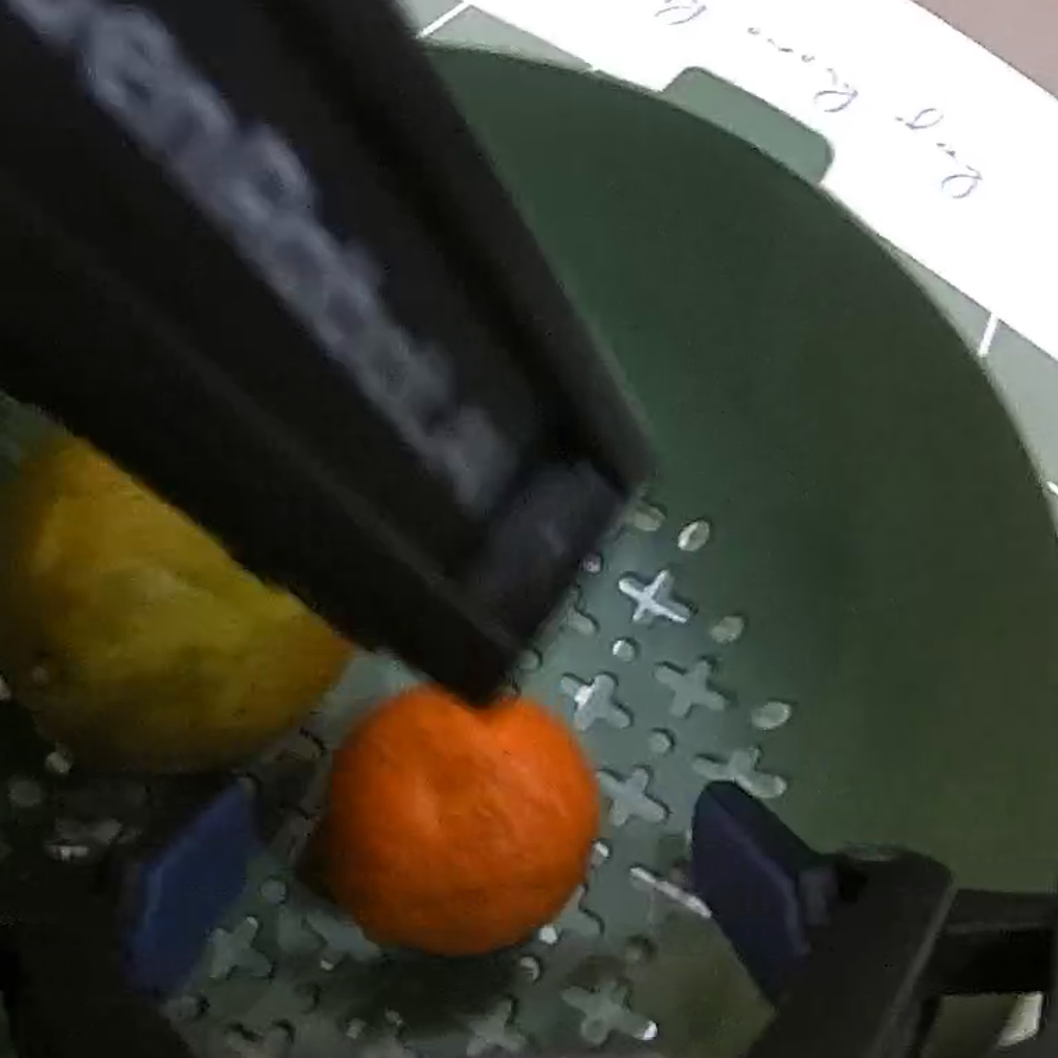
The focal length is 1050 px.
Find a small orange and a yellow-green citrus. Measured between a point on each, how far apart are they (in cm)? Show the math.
Small orange: at (457, 821), depth: about 13.5 cm
Yellow-green citrus: at (134, 638), depth: about 14.4 cm
Gap across the image: about 5.2 cm
Depth gap = 14.4 - 13.5 = 0.9 cm
Distance = sqrt(gap across the image^2 + depth gap^2) = sqrt(5.2^2 + 0.9^2) = 5.3 cm
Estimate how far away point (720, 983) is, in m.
0.17
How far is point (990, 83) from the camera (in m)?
0.34
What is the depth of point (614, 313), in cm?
20.3
